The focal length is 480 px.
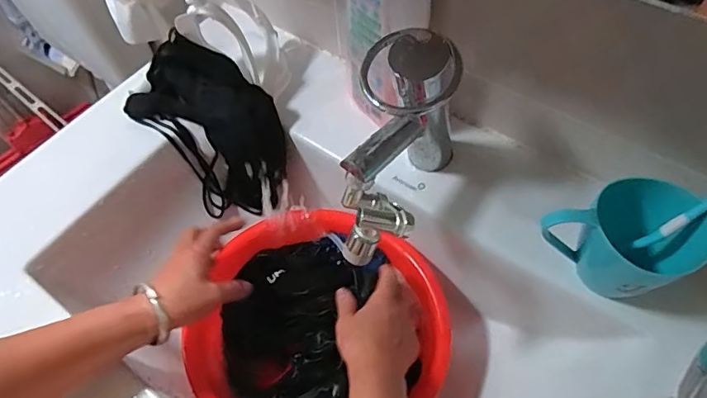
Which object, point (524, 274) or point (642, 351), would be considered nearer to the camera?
point (642, 351)

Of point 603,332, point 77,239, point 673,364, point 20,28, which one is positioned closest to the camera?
point 673,364

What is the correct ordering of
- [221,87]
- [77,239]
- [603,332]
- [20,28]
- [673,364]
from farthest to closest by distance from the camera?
1. [20,28]
2. [221,87]
3. [77,239]
4. [603,332]
5. [673,364]

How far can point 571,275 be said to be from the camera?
1.549 ft

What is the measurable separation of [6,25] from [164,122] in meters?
0.993

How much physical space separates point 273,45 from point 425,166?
0.818 feet

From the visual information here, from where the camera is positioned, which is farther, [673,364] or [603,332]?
[603,332]

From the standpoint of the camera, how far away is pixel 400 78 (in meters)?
0.395

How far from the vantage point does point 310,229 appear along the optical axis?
0.618 m

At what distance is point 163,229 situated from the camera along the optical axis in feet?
1.986

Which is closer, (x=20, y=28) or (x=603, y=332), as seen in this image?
(x=603, y=332)

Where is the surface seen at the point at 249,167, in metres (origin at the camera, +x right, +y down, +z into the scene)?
(-0.123, -0.038, 0.571)

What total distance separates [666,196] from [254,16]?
0.476m

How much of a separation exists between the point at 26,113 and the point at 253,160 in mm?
1232

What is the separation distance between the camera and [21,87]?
4.574 ft

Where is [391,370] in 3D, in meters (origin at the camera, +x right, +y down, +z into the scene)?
(0.034, 0.155, 0.437)

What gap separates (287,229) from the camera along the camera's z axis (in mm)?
613

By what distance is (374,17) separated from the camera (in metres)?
0.440

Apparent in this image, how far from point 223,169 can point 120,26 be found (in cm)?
34.9

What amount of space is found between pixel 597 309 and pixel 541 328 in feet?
0.259

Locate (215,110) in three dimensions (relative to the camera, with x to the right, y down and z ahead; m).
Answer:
(-0.171, -0.110, 0.599)

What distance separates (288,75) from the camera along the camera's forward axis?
61.3cm

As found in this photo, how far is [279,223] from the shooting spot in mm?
609
